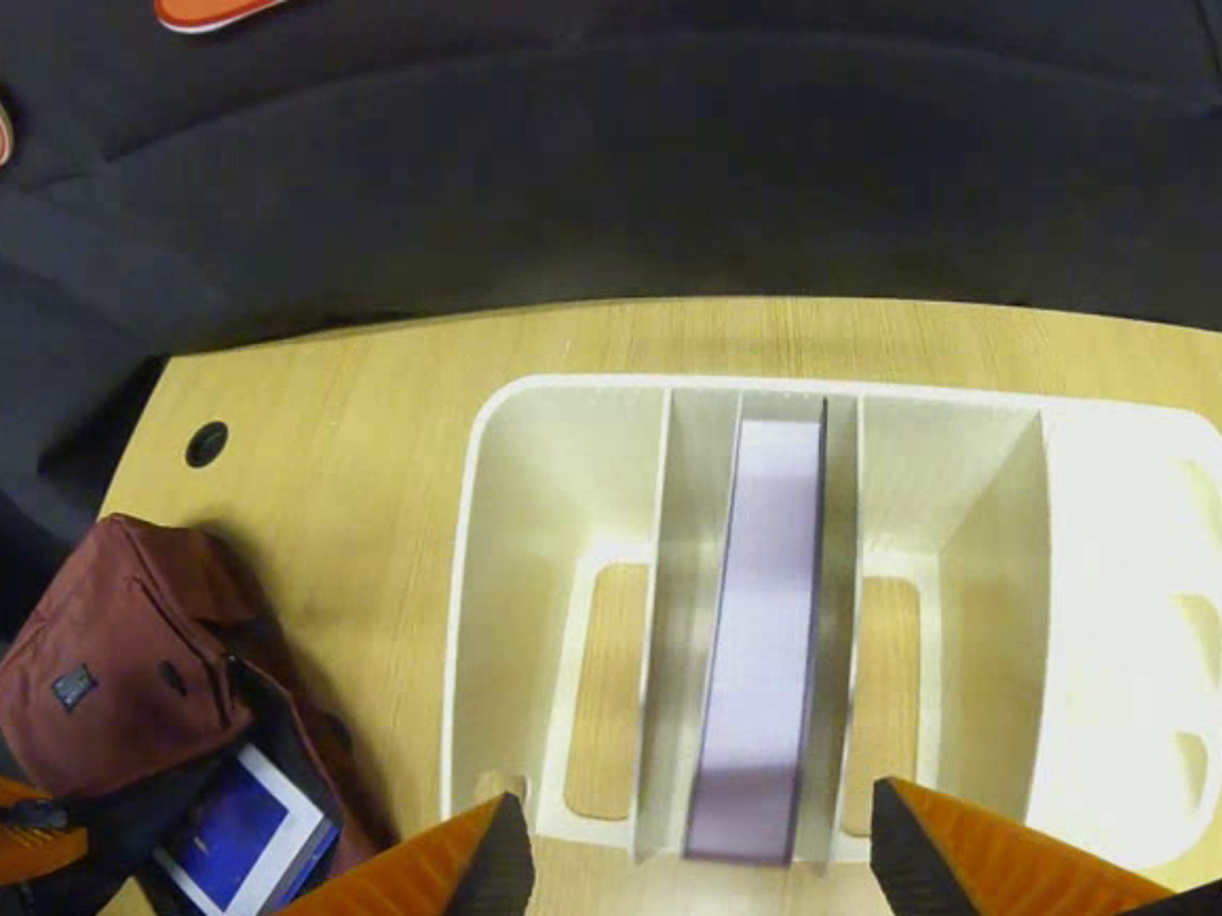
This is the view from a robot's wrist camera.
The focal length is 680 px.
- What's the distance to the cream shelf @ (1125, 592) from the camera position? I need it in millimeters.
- Its depth is about 232 millimeters.
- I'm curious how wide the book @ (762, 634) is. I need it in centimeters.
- 2.8 centimeters
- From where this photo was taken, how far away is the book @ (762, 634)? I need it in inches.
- About 7.1 inches from the camera.
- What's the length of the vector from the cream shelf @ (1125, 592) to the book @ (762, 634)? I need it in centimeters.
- My estimate is 17.1 centimeters.
